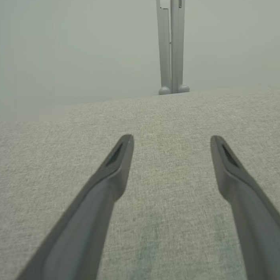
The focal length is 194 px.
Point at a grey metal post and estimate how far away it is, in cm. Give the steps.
Pixel: (171, 46)
Edge pixels: (158, 44), (183, 44)
Size in the image = 183 - 158 = 25 px
Real size ≈ 7.4 cm
Distance from the camera = focal length * real size / size in the image = 194 * 7.4 / 25 = 57.4 cm
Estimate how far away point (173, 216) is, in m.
0.142
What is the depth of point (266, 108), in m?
0.263
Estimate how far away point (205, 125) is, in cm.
23.2
